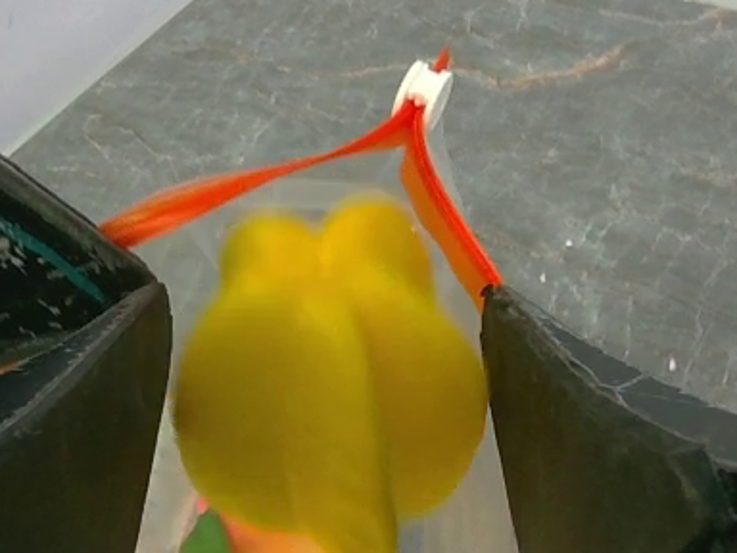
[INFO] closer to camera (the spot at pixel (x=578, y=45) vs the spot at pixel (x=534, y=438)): spot at pixel (x=534, y=438)
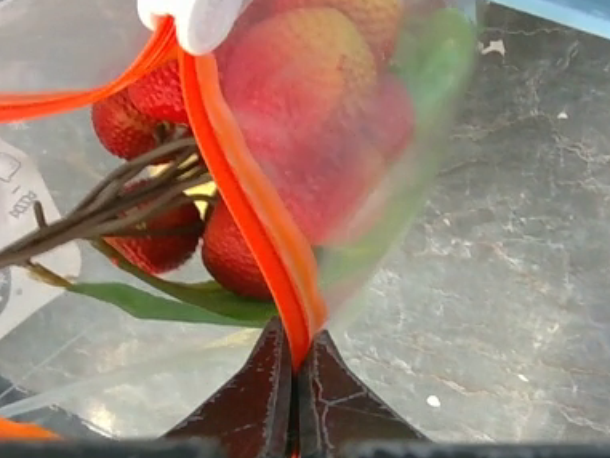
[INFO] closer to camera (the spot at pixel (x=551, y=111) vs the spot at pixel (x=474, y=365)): spot at pixel (x=551, y=111)
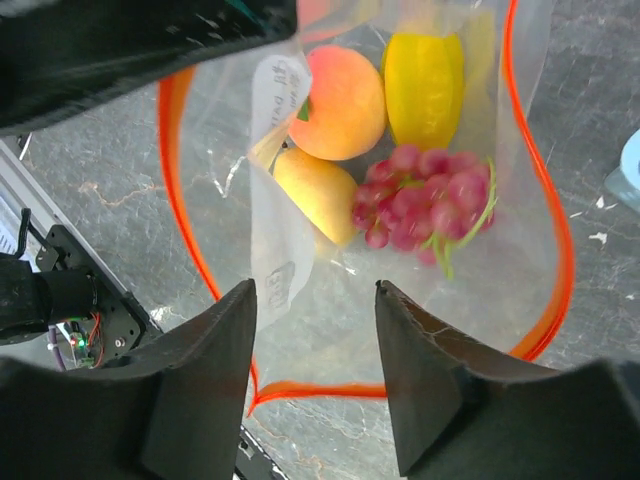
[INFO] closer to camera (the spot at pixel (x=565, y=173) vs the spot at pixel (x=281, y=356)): spot at pixel (x=565, y=173)
